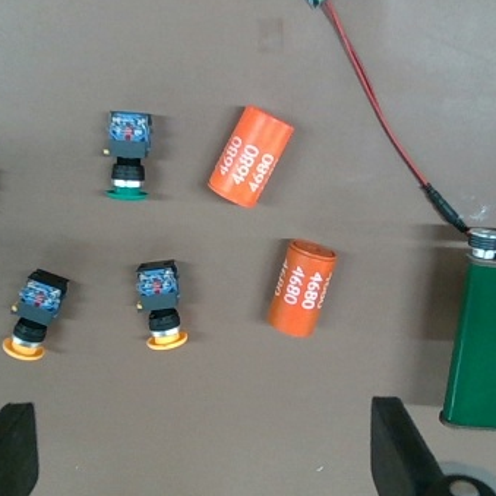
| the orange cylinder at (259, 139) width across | 0.044 m |
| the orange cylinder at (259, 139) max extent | 0.080 m |
